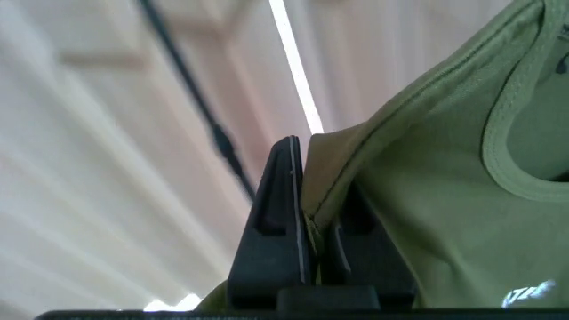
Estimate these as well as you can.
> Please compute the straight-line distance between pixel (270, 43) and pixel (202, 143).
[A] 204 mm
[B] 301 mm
[B] 301 mm
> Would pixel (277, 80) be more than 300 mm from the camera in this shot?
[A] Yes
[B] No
[A] Yes
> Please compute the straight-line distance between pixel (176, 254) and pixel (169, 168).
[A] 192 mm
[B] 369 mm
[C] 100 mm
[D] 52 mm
[B] 369 mm
